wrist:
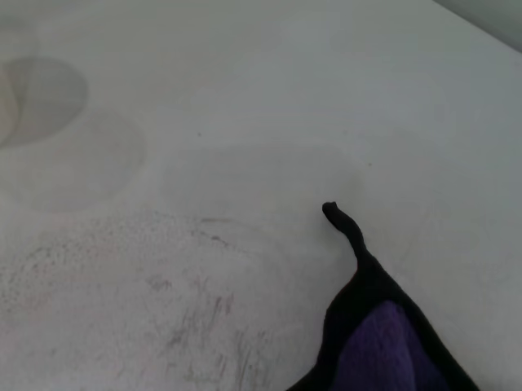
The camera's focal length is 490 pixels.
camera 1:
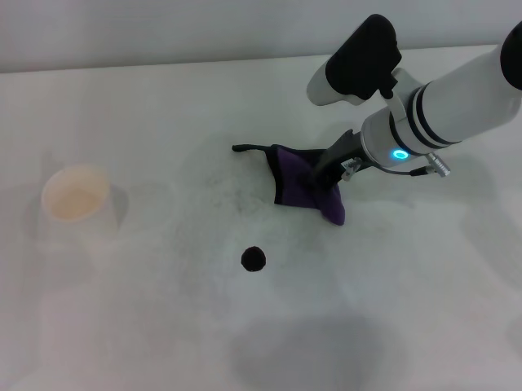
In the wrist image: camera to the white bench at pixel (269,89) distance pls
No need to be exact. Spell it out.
Twenty-seven centimetres.
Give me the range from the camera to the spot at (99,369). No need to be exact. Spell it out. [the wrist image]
Nineteen centimetres.
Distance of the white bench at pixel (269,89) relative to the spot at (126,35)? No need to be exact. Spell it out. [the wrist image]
Nine centimetres.
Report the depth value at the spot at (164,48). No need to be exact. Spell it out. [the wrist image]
Twenty-eight centimetres.
